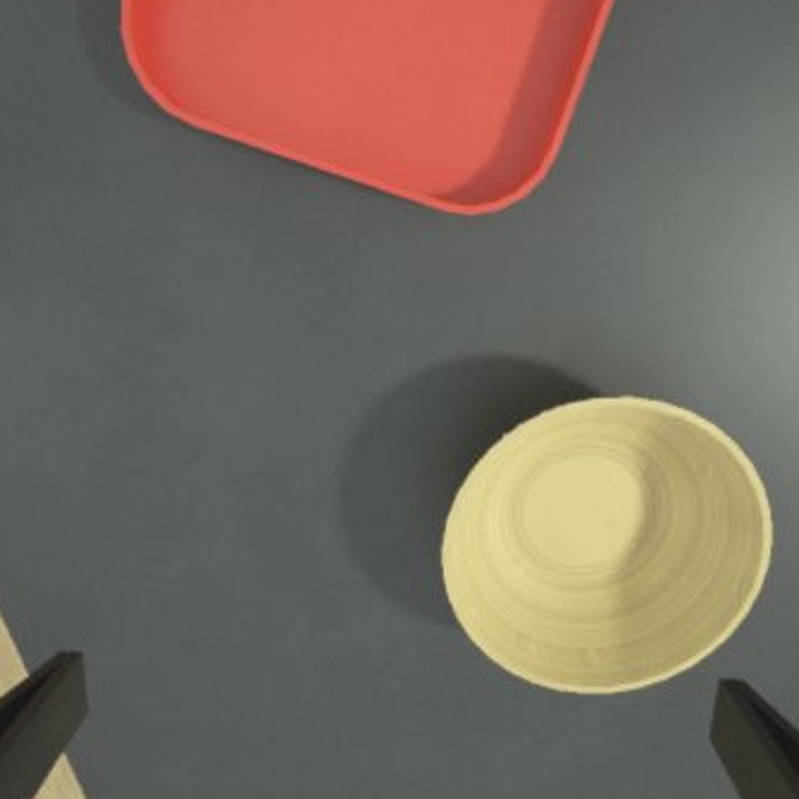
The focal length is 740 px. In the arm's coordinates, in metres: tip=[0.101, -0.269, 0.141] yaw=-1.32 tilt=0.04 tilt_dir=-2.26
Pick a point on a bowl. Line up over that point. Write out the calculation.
Bowl: pixel (607, 544)
Going straight down, the gripper lands at: (402, 357)
Offset right in the picture ≈ 0.094 m
Offset up in the picture ≈ -0.080 m
Picture right, in the arm's axes = (cos(yaw), sin(yaw)) = (cos(-1.32), sin(-1.32)) = (0.248, -0.969)
Picture up, in the arm's axes = (-sin(yaw), cos(yaw)) = (0.969, 0.248)
Move = offset right × picture right + offset up × picture up = 0.094 × (0.248, -0.969) + (-0.080) × (0.969, 0.248) = (-0.054, -0.111) m
Target = tip + move = (0.101, -0.269) + (-0.054, -0.111) = (0.047, -0.380) m
Distance to move = √((-0.054)² + (-0.111)²) = 0.123 m
Lined up before moving (within 0.02 m)? 0.123 ≥ 0.02, so no
